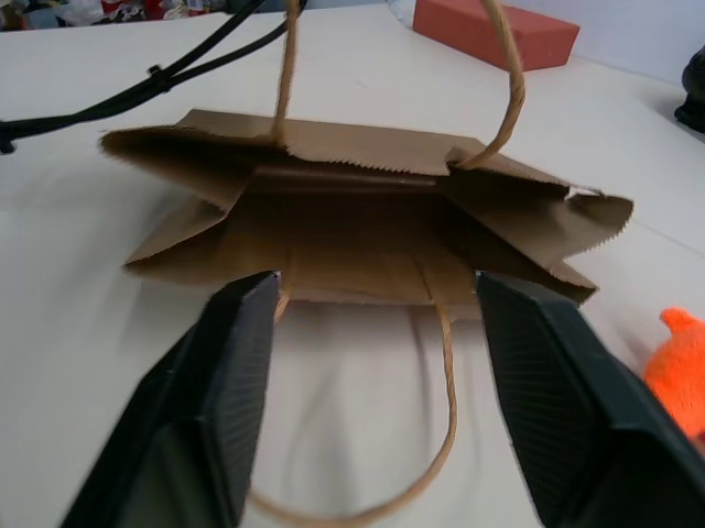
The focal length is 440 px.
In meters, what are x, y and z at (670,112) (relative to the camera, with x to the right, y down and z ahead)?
(0.374, -0.172, 0.495)

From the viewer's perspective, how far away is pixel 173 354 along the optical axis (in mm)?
66

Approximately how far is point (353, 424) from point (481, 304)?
9.3 cm

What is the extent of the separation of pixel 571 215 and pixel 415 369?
0.360ft

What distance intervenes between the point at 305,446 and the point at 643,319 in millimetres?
187

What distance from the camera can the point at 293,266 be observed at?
0.20m

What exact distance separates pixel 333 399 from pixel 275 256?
0.07 metres

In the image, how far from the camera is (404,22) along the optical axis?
727 millimetres

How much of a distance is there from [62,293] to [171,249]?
0.07 m

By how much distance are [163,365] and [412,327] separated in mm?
158

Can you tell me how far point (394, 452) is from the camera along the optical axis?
0.16 m

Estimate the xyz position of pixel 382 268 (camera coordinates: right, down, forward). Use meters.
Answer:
(0.017, 0.003, 0.206)

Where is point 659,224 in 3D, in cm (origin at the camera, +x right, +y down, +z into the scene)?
(21.8, -2.6, 29.8)

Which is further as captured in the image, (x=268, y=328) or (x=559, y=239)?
(x=559, y=239)

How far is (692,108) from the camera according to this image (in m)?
0.47

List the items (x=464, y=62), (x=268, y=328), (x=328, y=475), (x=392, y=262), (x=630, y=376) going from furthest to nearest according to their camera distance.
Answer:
(x=464, y=62) > (x=392, y=262) > (x=328, y=475) > (x=268, y=328) > (x=630, y=376)

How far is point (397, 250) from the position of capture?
224 millimetres

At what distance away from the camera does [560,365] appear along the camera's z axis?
0.202 ft

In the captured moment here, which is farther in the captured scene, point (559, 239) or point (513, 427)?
point (559, 239)

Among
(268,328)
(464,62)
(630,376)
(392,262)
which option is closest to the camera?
(630,376)

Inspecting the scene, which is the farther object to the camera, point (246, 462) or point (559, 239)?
point (559, 239)

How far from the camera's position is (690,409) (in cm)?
16.3

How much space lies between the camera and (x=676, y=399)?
0.541 ft
